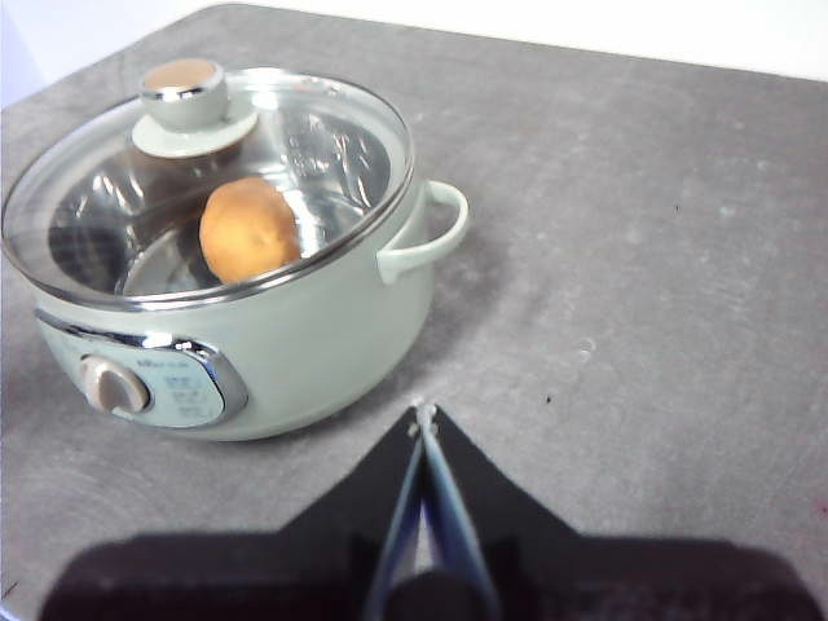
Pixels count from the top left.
Camera's view: is rightward or leftward the way to push the knob @ (110, 384) so it ends up touching the oval orange-brown potato @ (249, 225)?
Answer:
Rightward
Numbering the items starting from the image's right edge, which gets number 1, the knob @ (110, 384) or the oval orange-brown potato @ (249, 225)?
Answer:
The oval orange-brown potato
